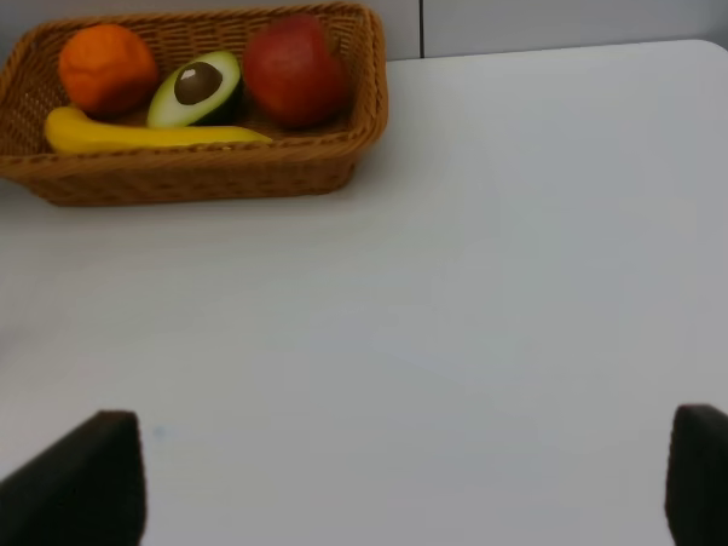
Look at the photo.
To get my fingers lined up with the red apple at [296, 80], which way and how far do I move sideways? The lateral shift required before the jaws line up with the red apple at [296, 80] is 68 mm to the left.
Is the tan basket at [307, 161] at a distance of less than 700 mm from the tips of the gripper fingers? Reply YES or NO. YES
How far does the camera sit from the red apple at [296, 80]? The red apple at [296, 80] appears at a camera distance of 534 mm.
